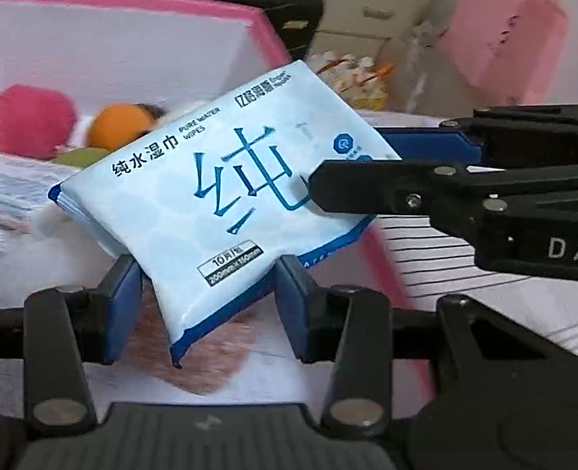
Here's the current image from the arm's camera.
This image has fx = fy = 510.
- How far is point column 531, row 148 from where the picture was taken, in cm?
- Roughly 19.4 centimeters.
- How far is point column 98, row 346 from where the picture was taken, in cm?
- Roughly 10.3 centimeters.
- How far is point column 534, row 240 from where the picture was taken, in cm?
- Roughly 12.2 centimeters.
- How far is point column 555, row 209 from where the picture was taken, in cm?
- Roughly 12.5 centimeters.
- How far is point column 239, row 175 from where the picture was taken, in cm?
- Roughly 18.3 centimeters.
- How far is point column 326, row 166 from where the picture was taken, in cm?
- Roughly 16.5 centimeters.
